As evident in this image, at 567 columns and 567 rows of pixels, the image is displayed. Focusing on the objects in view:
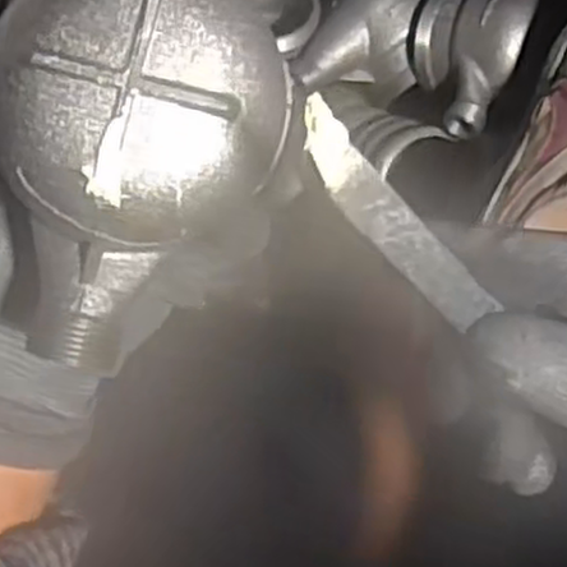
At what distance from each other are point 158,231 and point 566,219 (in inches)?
12.23

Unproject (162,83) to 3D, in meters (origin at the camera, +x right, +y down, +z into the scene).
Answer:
(-0.030, -0.050, 0.238)

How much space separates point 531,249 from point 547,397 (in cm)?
3.5

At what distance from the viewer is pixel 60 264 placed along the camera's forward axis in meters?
0.27

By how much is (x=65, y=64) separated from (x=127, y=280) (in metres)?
0.07

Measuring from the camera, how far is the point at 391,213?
0.22 metres

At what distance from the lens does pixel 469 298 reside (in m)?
0.24

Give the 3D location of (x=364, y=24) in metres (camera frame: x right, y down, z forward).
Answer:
(0.054, -0.173, 0.639)

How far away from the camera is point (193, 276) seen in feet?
1.08

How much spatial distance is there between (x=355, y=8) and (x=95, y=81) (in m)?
0.44

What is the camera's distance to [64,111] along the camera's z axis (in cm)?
23.7

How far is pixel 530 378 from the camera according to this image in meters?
0.24

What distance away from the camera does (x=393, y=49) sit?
0.64 meters

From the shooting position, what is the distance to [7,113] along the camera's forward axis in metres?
0.24

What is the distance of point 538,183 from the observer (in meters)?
0.52

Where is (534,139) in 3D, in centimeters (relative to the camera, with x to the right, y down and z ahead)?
(14.0, -8.1, 53.9)
